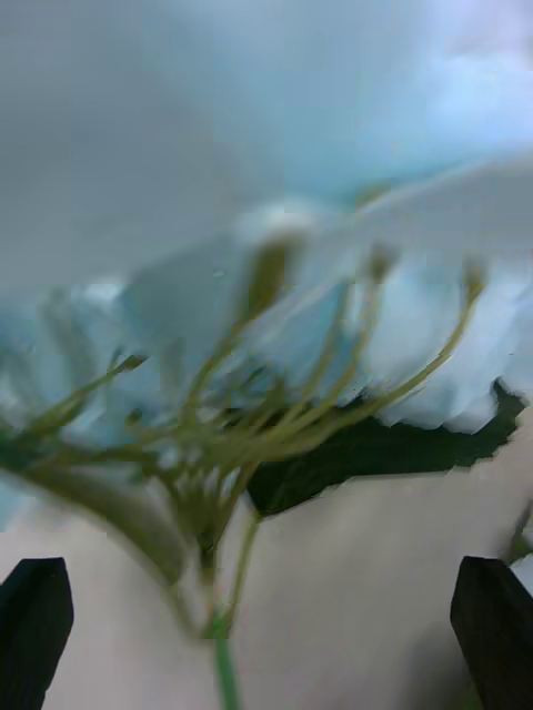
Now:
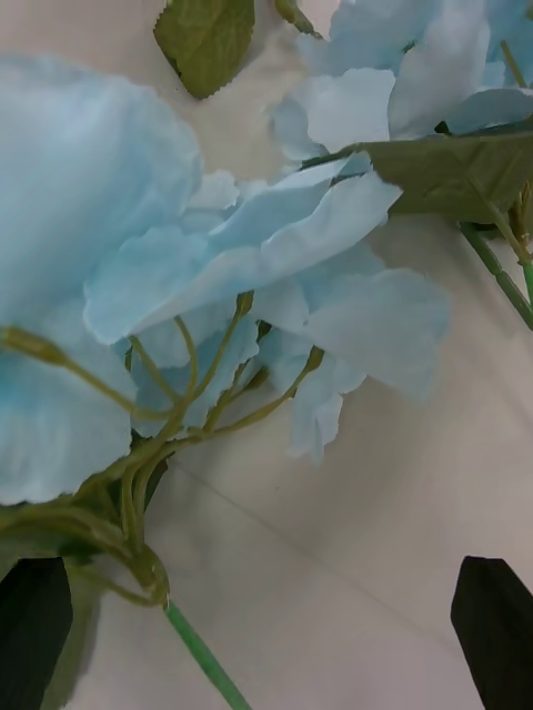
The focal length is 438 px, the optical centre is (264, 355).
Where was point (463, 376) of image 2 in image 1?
out of view
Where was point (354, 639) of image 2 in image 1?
out of view
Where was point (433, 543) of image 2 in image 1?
out of view
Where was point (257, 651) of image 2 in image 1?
out of view
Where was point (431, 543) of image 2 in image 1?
out of view
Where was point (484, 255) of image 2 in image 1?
out of view
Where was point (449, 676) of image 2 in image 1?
out of view
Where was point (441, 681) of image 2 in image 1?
out of view
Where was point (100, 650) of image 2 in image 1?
out of view
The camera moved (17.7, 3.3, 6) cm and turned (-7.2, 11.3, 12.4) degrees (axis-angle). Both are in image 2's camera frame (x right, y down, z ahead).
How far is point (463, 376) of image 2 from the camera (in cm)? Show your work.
In image 1: out of view, so can't triangulate
Estimated depth ≈ 18.5 cm
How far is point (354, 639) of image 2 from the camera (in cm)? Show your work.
In image 1: out of view, so can't triangulate
Estimated depth ≈ 15.4 cm
